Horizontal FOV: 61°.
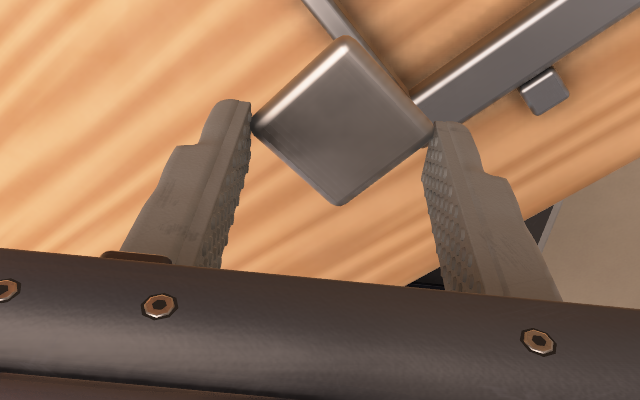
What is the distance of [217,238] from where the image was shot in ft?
0.389

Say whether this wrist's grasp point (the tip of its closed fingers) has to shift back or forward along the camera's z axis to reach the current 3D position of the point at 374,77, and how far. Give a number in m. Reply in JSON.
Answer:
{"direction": "back", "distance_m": 0.019}

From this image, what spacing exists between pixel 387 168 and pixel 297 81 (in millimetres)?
37

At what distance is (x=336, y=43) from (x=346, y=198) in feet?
0.155

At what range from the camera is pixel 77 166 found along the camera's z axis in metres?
0.325

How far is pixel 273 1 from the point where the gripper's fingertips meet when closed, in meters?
0.134

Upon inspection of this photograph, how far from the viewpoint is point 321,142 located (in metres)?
0.154

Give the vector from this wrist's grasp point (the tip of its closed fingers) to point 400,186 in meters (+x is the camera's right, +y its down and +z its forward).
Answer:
(0.042, 0.010, 0.161)

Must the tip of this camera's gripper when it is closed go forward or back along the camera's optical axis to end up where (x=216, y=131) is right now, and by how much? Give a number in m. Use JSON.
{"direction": "back", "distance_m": 0.024}

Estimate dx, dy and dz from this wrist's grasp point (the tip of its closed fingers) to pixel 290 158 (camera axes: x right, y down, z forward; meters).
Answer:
(-0.014, 0.006, -0.005)

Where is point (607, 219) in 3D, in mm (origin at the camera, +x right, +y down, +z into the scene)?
(675, 46, 1273)

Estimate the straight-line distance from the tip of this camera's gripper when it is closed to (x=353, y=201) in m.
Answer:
0.170

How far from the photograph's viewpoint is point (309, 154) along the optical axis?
0.157 m

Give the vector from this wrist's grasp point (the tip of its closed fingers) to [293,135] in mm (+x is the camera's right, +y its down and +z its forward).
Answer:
(-13, 0, -9)

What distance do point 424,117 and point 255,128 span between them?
1.87 inches

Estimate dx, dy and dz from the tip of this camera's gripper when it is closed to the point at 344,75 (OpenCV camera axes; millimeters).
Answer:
(1, -15, -20)

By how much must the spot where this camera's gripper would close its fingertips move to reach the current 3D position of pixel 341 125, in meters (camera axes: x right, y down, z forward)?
(0.000, -0.003, -0.012)

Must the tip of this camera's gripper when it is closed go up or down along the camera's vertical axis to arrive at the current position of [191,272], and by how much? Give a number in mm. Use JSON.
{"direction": "down", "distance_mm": 28}

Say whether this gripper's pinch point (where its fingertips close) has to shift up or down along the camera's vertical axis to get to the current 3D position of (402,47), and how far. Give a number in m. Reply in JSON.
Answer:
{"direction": "up", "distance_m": 0.060}

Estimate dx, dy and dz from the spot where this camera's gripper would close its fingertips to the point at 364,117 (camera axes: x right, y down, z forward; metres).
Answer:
(0.006, -0.005, -0.013)
